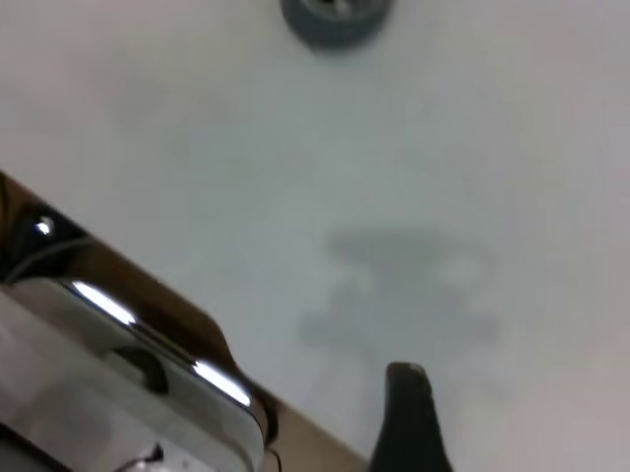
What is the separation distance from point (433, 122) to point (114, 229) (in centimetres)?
29.4

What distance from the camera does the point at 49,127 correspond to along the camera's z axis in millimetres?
528

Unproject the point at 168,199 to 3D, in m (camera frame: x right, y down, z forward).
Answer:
(-0.124, -0.037, 0.527)

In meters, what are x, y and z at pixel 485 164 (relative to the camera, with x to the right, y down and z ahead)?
(0.152, -0.066, 0.519)

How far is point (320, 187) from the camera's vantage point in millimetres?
523

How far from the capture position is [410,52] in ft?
1.700

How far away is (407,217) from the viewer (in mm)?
522

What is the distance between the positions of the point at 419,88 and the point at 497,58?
0.070m

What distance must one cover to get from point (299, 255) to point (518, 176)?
0.200m

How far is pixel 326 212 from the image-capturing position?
0.524 meters

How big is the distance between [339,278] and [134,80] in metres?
0.249

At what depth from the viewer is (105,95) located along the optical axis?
527 mm

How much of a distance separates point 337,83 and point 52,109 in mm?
249

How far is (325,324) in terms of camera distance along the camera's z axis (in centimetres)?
52.7

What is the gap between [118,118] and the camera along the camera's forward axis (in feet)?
1.729

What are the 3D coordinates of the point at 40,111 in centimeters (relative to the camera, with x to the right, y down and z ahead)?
(-23.5, -11.3, 52.8)

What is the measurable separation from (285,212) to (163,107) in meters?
0.141

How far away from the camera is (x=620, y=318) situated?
1.706 feet
